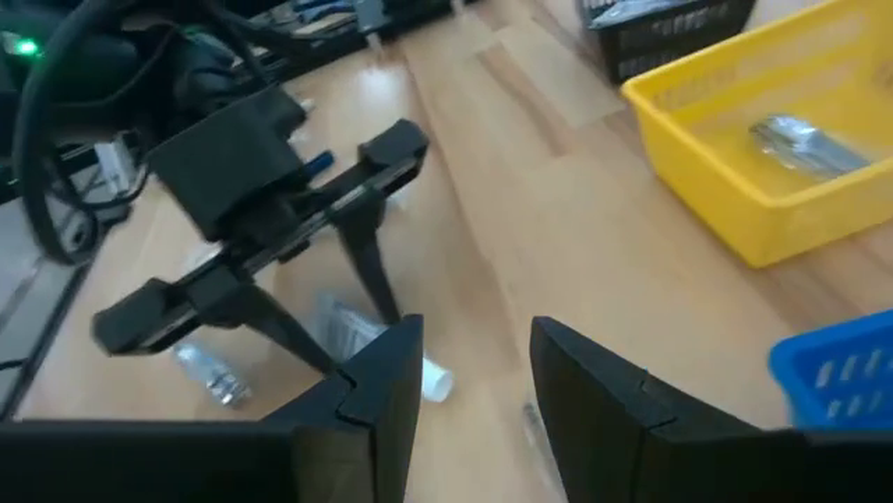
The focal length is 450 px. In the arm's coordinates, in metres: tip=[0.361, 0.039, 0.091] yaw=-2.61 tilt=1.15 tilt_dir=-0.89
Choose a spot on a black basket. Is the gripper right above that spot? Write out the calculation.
Black basket: at (659, 37)
Spot straight below the gripper: (552, 473)
Error right in the image ≈ 0.124 m
Error up in the image ≈ 0.264 m
Image right, in the arm's axes = (cos(yaw), sin(yaw)) = (cos(-2.61), sin(-2.61)) = (-0.862, -0.507)
Image up, in the arm's axes = (-sin(yaw), cos(yaw)) = (0.507, -0.862)
Move = error right × image right + error up × image up = 0.124 × (-0.862, -0.507) + 0.264 × (0.507, -0.862) = (0.027, -0.290) m
Goal = tip + move = (0.361, 0.039) + (0.027, -0.290) = (0.388, -0.251) m
Length of the move = √(0.027² + (-0.290)²) = 0.291 m
Lined up (within 0.02 m)? 0.291 ≥ 0.02, so no
